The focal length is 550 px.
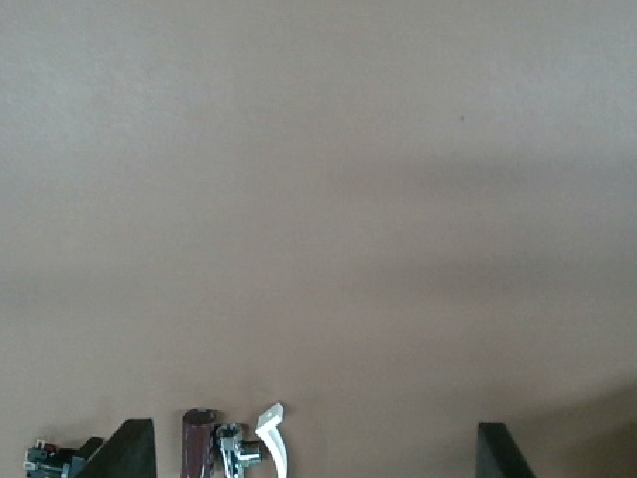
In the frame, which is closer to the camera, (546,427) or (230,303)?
(230,303)

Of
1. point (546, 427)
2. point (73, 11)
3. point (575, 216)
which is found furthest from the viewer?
point (546, 427)

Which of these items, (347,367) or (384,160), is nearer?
(384,160)

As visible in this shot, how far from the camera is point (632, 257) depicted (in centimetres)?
49.8

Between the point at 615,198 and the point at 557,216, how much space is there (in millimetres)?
57

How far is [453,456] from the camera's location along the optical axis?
531mm

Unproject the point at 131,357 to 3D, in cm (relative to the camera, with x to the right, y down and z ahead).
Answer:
(-16.7, 10.6, 49.6)

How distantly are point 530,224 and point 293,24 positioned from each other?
270 millimetres

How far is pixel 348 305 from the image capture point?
49.5cm

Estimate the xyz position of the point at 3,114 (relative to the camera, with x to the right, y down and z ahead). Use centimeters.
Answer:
(-25.2, -9.9, 45.0)

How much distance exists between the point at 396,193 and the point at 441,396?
202 millimetres

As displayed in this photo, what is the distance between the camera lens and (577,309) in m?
0.506

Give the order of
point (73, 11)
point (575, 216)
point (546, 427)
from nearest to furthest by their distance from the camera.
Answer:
point (73, 11), point (575, 216), point (546, 427)

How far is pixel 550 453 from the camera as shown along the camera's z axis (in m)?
0.536

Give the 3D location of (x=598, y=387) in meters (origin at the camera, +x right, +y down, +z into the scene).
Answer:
(0.278, 0.147, 0.523)

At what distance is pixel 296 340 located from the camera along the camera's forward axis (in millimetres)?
499

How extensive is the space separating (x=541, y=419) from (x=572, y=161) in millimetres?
254

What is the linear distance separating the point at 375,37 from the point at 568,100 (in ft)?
0.585

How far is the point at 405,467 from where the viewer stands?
0.531 metres

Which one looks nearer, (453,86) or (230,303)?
(453,86)

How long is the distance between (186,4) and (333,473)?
439 mm

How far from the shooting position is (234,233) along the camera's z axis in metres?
0.478

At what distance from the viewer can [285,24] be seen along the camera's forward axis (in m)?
0.445
